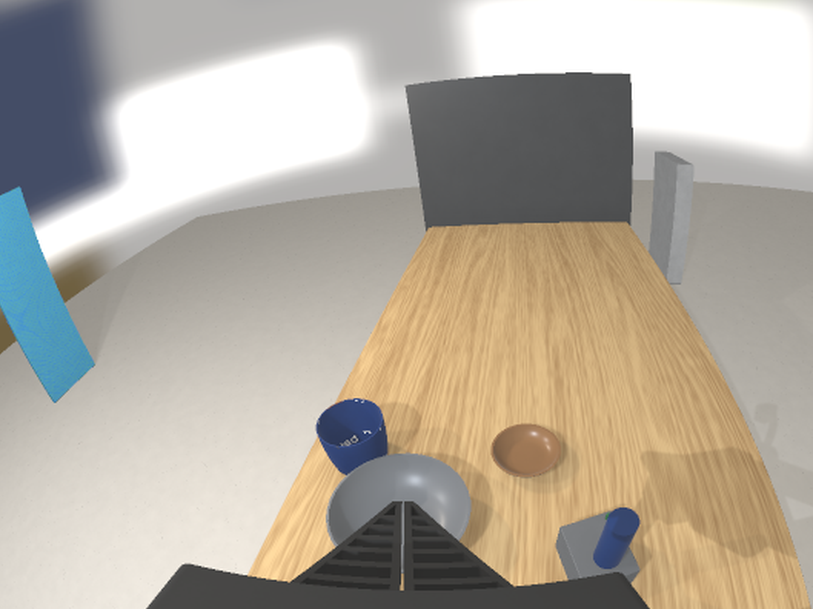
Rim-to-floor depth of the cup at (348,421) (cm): 6
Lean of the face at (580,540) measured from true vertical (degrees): 90
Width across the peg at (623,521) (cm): 3
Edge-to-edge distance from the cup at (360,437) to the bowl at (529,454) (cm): 13
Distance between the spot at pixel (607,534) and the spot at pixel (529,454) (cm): 21
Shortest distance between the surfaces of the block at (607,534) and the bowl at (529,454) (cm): 9
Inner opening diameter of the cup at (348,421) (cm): 8
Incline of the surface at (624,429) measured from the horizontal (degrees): 0
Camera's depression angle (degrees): 29
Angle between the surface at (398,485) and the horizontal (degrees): 33
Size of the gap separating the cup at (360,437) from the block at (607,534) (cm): 24
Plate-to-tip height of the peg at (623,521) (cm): 7
